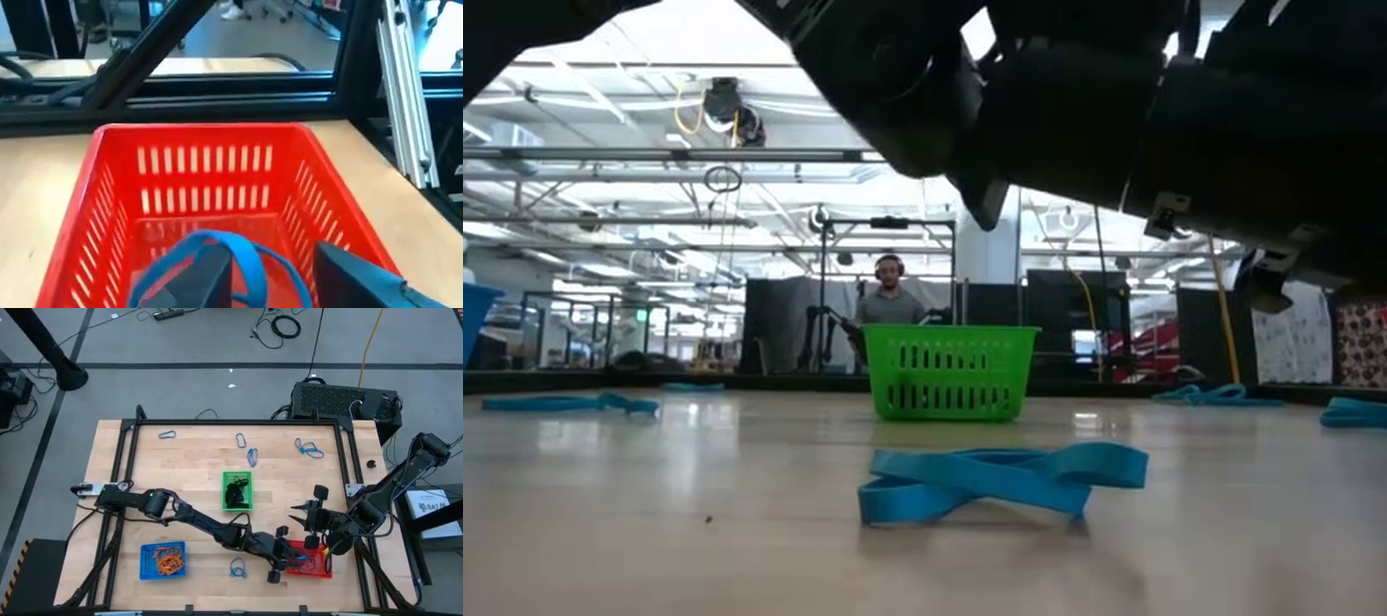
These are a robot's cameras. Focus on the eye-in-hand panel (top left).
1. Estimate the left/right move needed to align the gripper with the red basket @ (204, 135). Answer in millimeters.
left: 30 millimeters
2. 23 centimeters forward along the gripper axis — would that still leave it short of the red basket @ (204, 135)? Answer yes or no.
no
